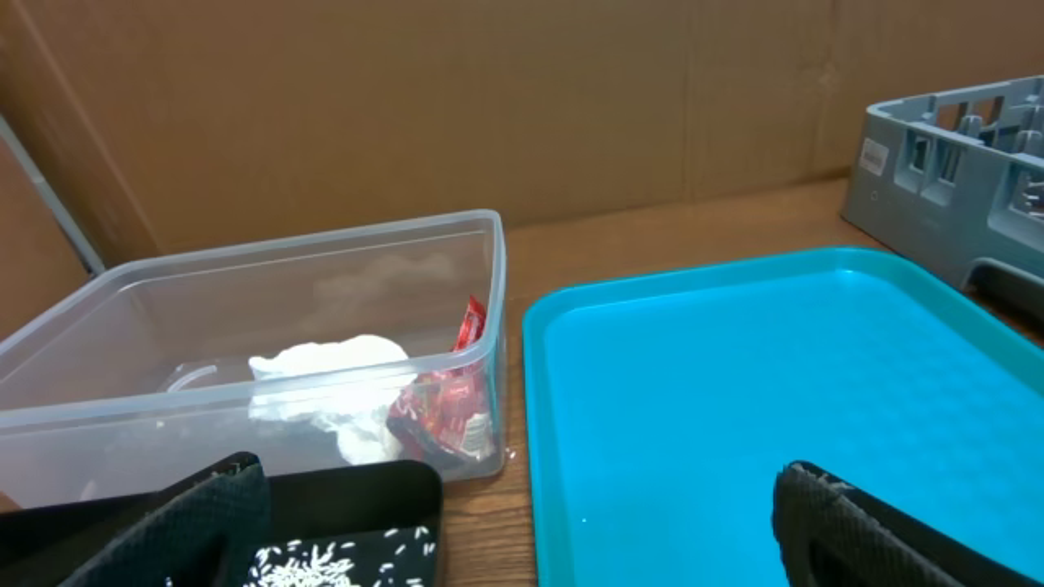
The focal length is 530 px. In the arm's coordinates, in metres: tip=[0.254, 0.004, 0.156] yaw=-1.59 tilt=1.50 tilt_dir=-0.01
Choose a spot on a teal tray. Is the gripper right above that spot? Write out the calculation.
Teal tray: at (720, 372)
Going straight down, the gripper lands: below the picture
Offset right in the picture ≈ 0.110 m
Offset up in the picture ≈ 0.213 m
Picture right, in the arm's axes = (cos(yaw), sin(yaw)) = (cos(-1.59), sin(-1.59)) = (-0.019, -1.000)
Picture up, in the arm's axes = (-sin(yaw), cos(yaw)) = (1.000, -0.019)
Move = offset right × picture right + offset up × picture up = 0.110 × (-0.019, -1.000) + 0.213 × (1.000, -0.019) = (0.211, -0.114) m
Target = tip + move = (0.254, 0.004) + (0.211, -0.114) = (0.465, -0.110) m
Distance to move = √(0.211² + (-0.114)²) = 0.240 m
Lined up (within 0.02 m)? 0.240 ≥ 0.02, so no
